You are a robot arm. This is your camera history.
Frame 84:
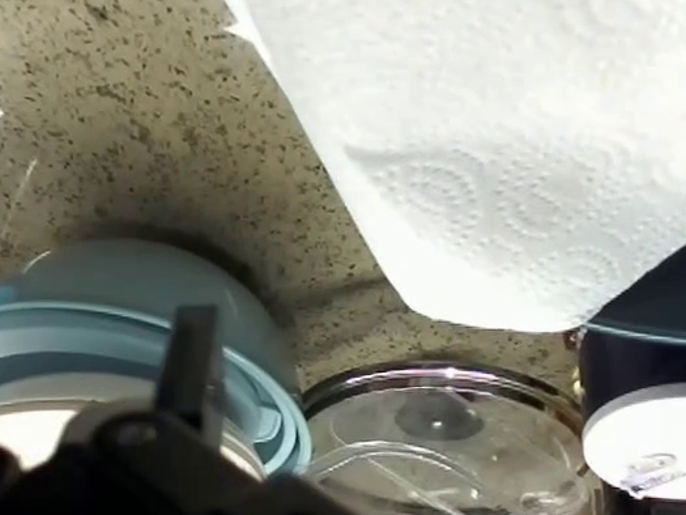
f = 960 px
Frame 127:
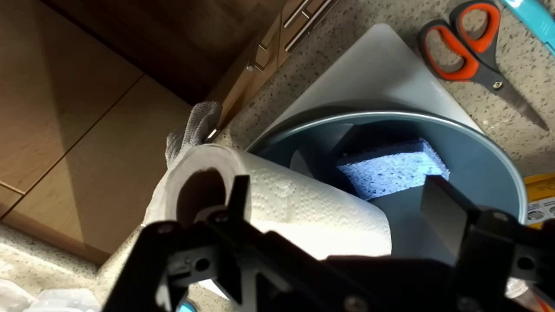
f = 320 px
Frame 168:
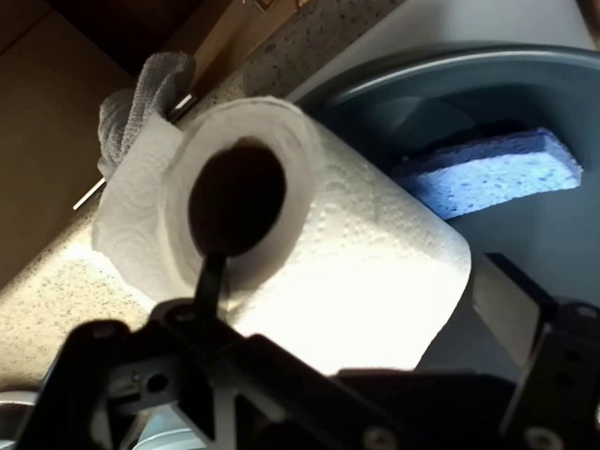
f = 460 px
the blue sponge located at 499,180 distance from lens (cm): 32.3
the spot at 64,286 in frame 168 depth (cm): 46.8
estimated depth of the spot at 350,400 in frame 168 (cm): 7.8
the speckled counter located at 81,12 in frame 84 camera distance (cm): 44.2
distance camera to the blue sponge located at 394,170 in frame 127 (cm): 35.6
